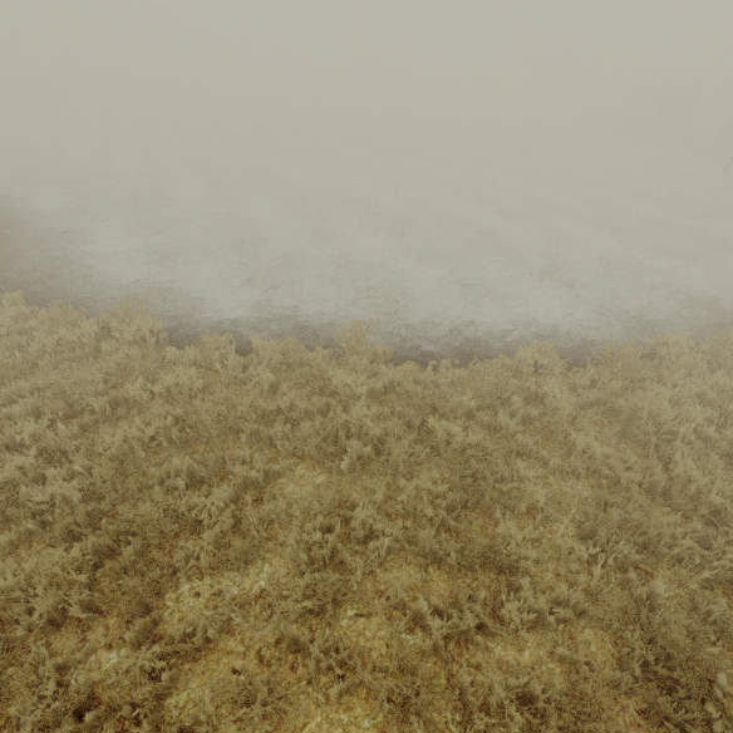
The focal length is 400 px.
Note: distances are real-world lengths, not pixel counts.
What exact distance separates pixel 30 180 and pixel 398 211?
567 inches

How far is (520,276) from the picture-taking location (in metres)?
10.4

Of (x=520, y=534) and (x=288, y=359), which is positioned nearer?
(x=520, y=534)

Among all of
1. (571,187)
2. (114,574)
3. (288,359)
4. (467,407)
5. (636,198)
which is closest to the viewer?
(114,574)

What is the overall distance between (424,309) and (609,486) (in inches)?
195

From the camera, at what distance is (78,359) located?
6594mm

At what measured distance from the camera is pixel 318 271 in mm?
10231

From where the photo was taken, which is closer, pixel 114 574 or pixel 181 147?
pixel 114 574

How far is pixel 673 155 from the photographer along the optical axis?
25.2m

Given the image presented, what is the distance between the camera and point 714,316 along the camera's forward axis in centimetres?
886

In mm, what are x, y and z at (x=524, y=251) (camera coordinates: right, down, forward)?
(4615, -3354, 11944)

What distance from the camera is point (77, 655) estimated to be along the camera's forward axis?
3.23 metres

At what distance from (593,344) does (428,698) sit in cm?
685

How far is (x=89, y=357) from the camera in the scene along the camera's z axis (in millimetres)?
6504

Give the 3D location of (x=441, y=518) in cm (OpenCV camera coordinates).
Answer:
(83, 169, 442)

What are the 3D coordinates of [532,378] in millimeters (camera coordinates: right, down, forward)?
(2797, 208, 6795)

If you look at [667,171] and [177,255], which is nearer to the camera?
[177,255]

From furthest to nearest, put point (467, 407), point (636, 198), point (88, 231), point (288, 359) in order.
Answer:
1. point (636, 198)
2. point (88, 231)
3. point (288, 359)
4. point (467, 407)

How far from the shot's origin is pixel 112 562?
3738 mm
